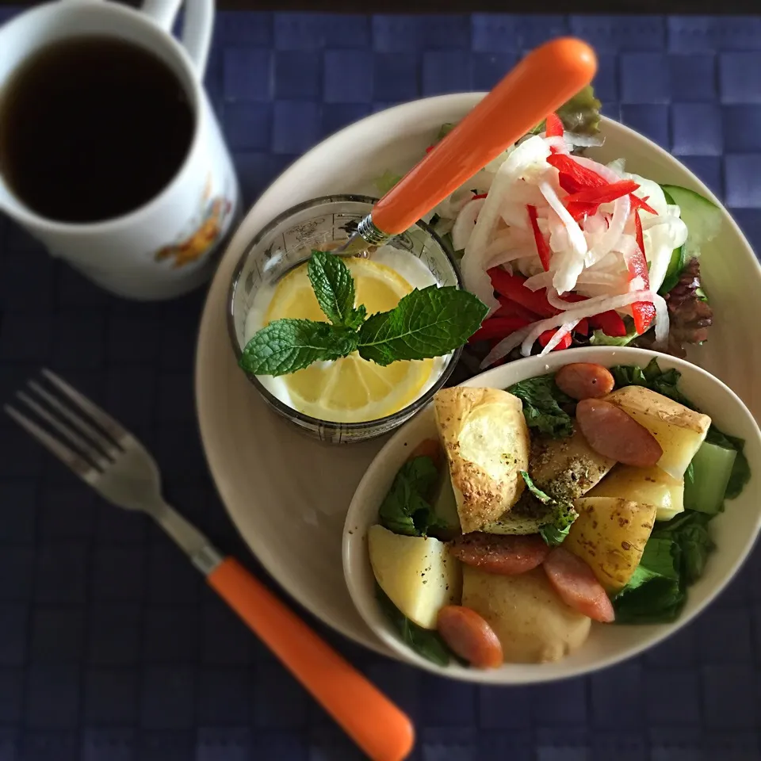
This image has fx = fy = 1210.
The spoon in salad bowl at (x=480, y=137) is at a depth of 32 cm.
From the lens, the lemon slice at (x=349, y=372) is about 42 cm away.
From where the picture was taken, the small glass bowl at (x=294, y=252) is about 43 cm away.
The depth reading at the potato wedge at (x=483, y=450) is 39 cm.
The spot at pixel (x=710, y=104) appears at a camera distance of 48 cm.
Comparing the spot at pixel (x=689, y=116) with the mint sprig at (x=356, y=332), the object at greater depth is the spot at pixel (x=689, y=116).
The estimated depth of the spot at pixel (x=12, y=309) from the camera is 46 cm.
